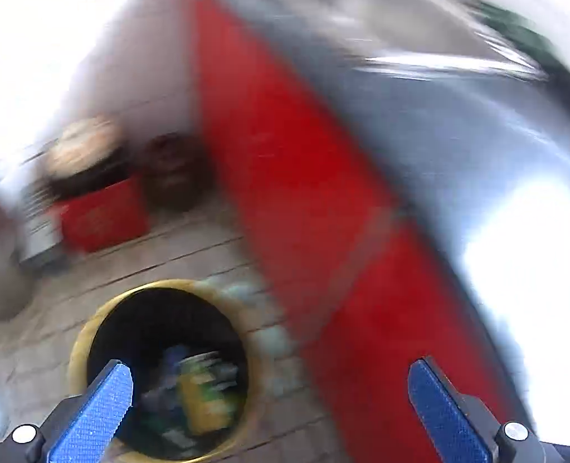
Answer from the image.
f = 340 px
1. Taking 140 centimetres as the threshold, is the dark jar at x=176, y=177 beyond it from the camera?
No
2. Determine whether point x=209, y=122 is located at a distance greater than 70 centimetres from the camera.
Yes
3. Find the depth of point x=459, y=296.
Roughly 19.4 centimetres
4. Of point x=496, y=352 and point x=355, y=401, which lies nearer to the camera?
Point x=496, y=352
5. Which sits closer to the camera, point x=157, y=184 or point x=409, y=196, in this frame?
Point x=409, y=196
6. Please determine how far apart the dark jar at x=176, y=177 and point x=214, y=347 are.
Roughly 55.6 centimetres
